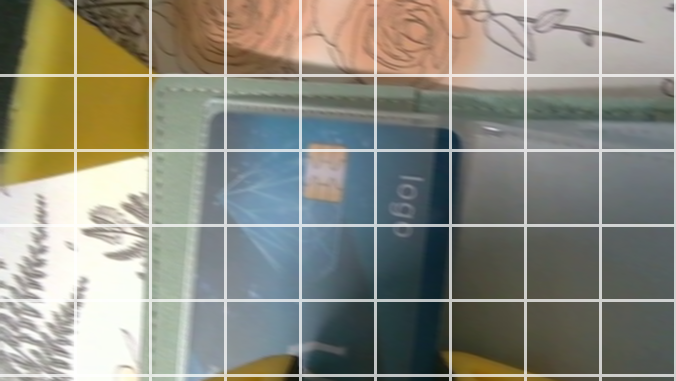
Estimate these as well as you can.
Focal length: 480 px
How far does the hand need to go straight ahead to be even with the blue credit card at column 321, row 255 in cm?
1.1 cm.

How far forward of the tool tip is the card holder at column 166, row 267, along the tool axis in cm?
2.7 cm.

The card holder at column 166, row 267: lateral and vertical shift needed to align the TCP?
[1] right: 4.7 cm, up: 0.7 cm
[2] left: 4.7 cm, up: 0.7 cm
[2]

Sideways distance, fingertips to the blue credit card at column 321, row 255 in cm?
Left: 0.9 cm.

